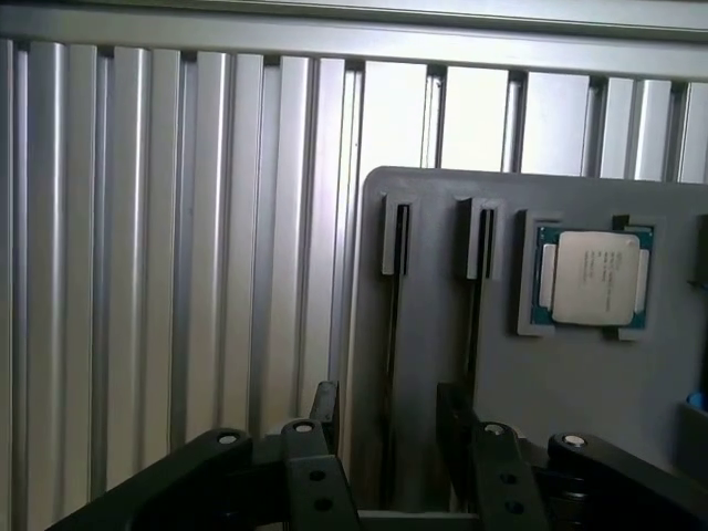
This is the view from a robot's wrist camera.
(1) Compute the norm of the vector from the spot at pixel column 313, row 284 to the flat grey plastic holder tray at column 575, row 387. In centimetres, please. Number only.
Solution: 13.8
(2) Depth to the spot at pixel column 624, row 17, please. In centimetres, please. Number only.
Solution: 20.8
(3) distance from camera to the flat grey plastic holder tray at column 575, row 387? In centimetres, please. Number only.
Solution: 21.2
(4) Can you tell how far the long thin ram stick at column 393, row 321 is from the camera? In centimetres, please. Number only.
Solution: 21.1
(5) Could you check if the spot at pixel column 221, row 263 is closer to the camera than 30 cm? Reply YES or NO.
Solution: YES
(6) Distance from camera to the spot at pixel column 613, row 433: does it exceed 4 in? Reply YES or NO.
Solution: YES
